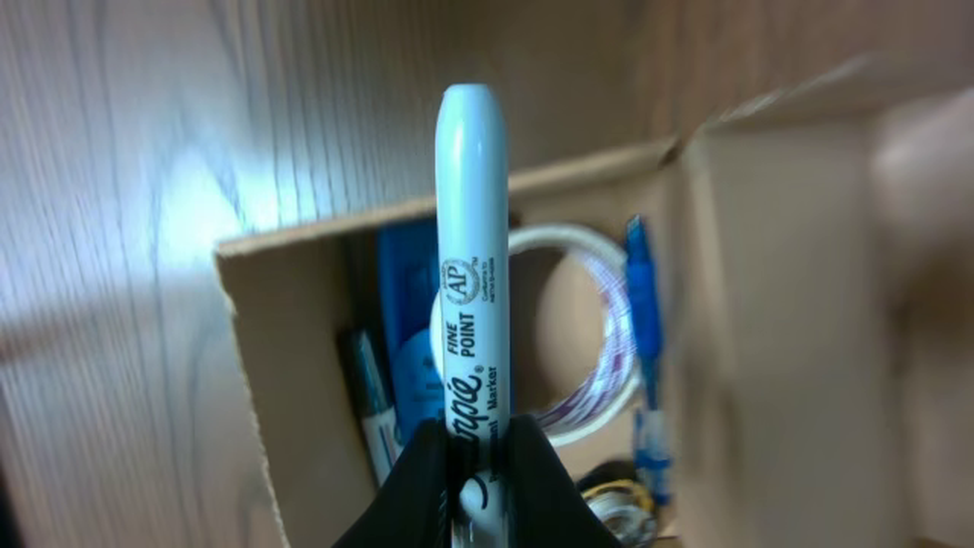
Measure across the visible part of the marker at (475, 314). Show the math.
Actual size ~ 1.1 cm
Edges: (442, 315), (508, 314)
Size in the image = sqrt((508 - 442)**2 + (315 - 314)**2) = 66 px
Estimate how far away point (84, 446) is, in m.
0.279
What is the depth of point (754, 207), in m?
0.140
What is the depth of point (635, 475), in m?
0.235
